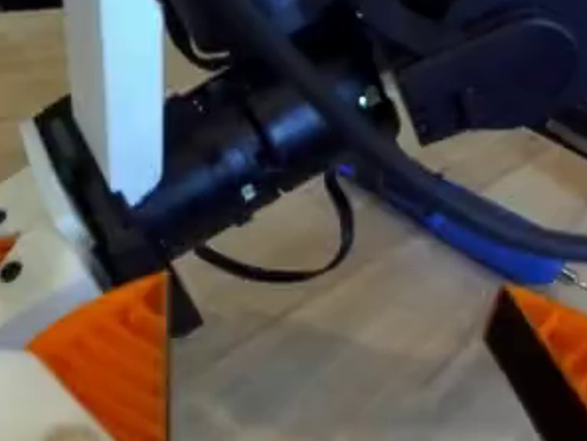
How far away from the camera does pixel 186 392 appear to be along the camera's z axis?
38.5 centimetres

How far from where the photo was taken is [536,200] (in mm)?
803

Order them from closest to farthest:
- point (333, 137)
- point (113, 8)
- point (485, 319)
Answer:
point (113, 8)
point (333, 137)
point (485, 319)

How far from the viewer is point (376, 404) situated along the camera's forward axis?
437 millimetres

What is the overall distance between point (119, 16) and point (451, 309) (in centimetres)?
39.7

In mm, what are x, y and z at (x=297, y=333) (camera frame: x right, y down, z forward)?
(2, 72, 466)

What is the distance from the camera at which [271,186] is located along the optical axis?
0.302 meters

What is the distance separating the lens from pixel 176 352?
0.406 metres

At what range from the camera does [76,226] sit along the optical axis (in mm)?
268

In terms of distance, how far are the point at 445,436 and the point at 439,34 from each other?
25.1 centimetres

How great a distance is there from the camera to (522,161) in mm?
887

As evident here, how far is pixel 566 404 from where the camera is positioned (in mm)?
150

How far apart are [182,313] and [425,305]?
29.9 cm

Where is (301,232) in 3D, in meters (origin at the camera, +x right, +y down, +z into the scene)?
(0.005, 0.010, 0.572)

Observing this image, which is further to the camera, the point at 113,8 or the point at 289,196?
the point at 289,196

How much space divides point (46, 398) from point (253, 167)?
0.189 metres

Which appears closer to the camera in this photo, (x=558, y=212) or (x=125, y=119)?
(x=125, y=119)

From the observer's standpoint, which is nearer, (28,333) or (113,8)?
(113,8)

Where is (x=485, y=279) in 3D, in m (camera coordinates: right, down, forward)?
(0.151, 0.049, 0.617)

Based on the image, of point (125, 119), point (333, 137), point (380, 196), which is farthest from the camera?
point (380, 196)

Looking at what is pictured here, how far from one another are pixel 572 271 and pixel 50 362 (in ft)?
2.081

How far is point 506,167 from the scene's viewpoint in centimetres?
85.6

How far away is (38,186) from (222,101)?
83 millimetres
